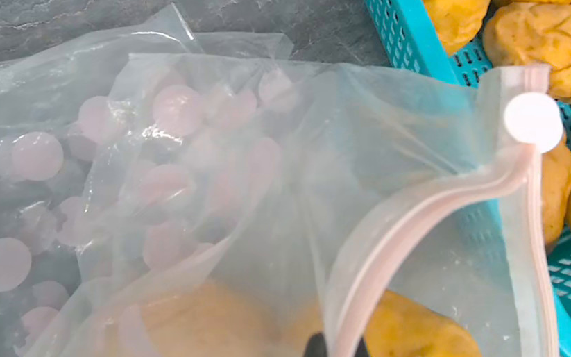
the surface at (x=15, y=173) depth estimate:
26.6 centimetres
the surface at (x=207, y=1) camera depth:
32.0 centimetres
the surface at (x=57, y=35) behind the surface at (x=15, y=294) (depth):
4.2 centimetres
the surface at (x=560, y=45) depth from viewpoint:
28.0 centimetres
